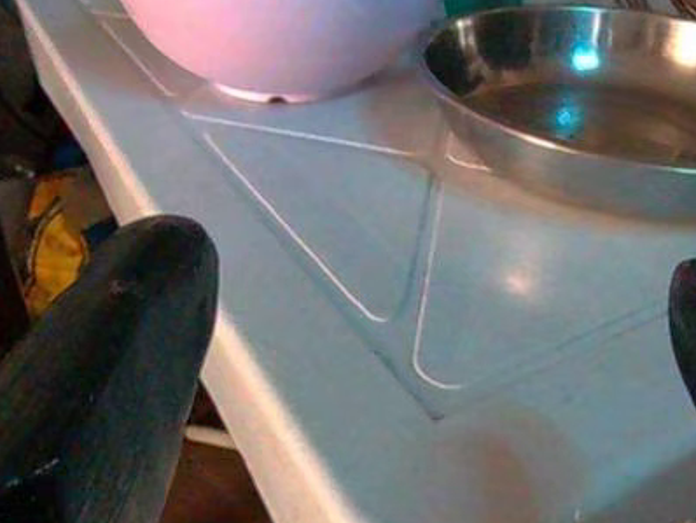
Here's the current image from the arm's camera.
Q: Is it point (375,139) or point (385,254) that's farther from the camera?
A: point (375,139)
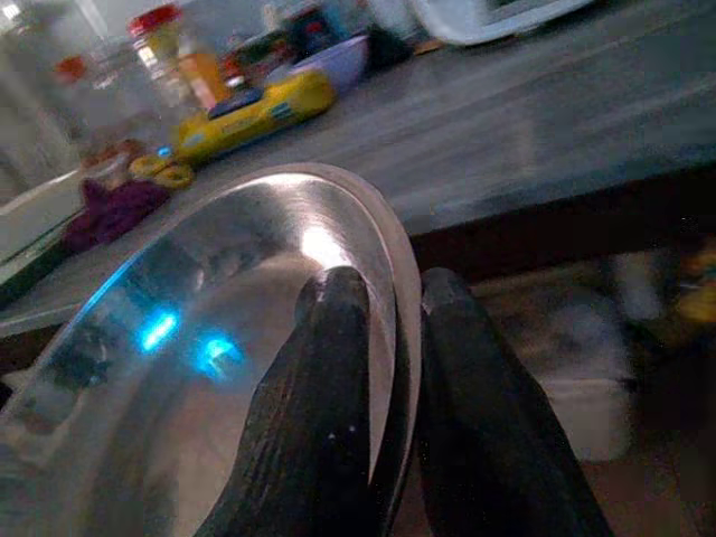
Q: Is it point (662,314) or point (510,31) that's farther from the camera?
A: point (662,314)
